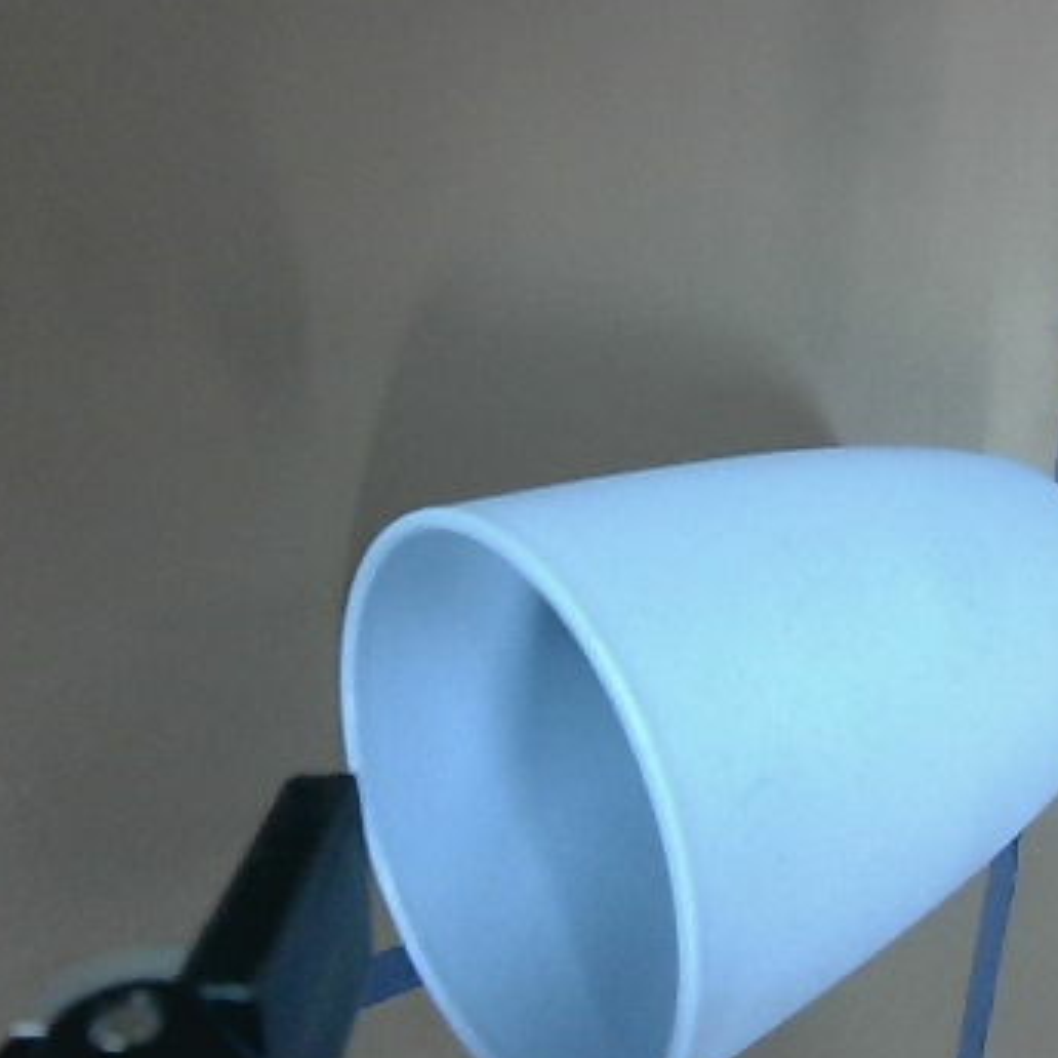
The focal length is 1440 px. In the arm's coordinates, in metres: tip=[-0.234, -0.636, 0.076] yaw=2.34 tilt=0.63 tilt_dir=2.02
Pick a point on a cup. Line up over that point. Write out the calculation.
Cup: pixel (693, 727)
Going straight down, the gripper lands at: (766, 794)
Gap right in the picture: about -0.007 m
Gap up in the picture: about 0.009 m
Picture right, in the arm's axes = (cos(yaw), sin(yaw)) = (cos(2.34), sin(2.34)) = (-0.696, 0.718)
Picture up, in the arm's axes = (-sin(yaw), cos(yaw)) = (-0.718, -0.696)
Move = gap right * picture right + gap up * picture up = -0.007 * (-0.696, 0.718) + 0.009 * (-0.718, -0.696) = (-0.002, -0.011) m
Goal = tip + move = (-0.234, -0.636) + (-0.002, -0.011) = (-0.236, -0.647) m
Distance to move = sqrt((-0.002)^2 + (-0.011)^2) = 0.011 m
Lined up before moving (within 0.02 m)? 0.011 < 0.02, so yes
